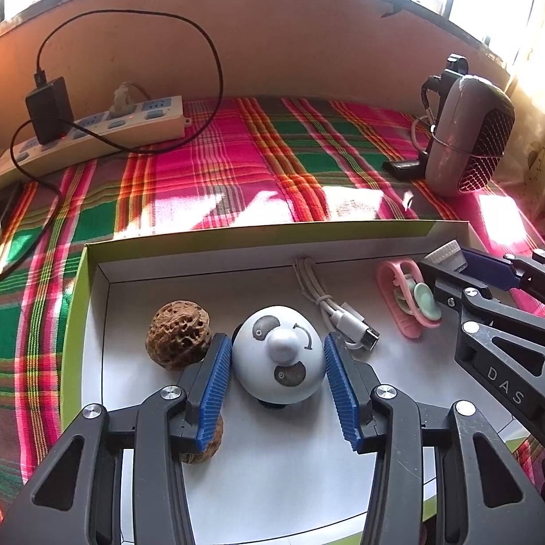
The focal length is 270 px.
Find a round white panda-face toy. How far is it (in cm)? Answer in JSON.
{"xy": [277, 349], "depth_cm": 10.6}
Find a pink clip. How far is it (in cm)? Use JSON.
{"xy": [391, 276], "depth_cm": 15.3}
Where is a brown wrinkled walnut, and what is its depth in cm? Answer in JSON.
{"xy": [179, 336], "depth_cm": 10.2}
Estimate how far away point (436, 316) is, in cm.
12.7
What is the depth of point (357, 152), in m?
0.264
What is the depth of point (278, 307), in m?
0.125
